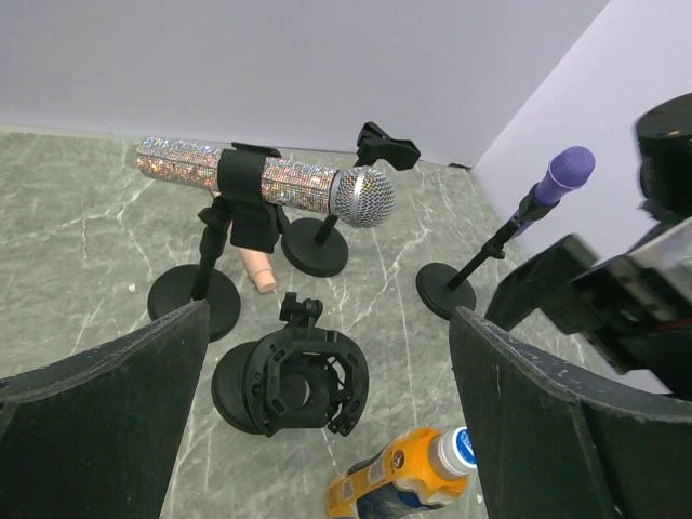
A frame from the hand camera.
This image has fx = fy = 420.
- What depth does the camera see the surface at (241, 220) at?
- 15.0 inches.
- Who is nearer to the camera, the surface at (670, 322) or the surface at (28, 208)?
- The surface at (670, 322).
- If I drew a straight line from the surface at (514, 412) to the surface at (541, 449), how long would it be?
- 0.5 inches.
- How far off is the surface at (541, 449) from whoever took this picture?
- 3.0 inches.
